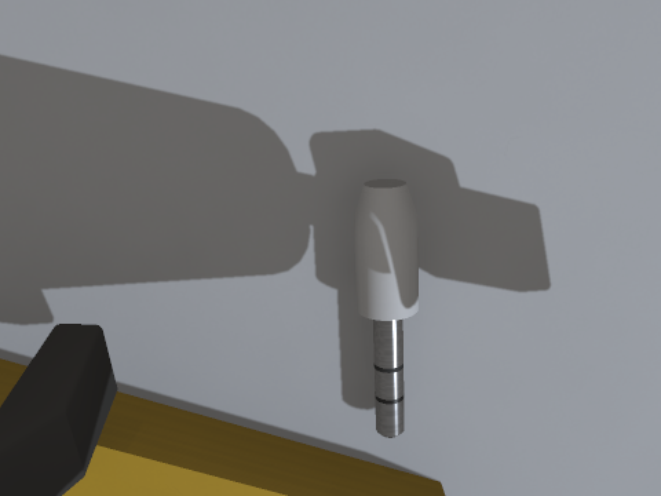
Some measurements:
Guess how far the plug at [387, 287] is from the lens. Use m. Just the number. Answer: 0.135
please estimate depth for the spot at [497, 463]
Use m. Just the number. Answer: 0.164
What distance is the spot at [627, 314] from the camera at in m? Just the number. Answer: 0.154
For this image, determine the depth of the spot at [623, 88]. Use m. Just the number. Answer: 0.139
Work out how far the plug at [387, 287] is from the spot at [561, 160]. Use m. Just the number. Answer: 0.046
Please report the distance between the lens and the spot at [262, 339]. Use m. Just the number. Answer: 0.150
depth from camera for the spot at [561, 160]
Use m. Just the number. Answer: 0.142
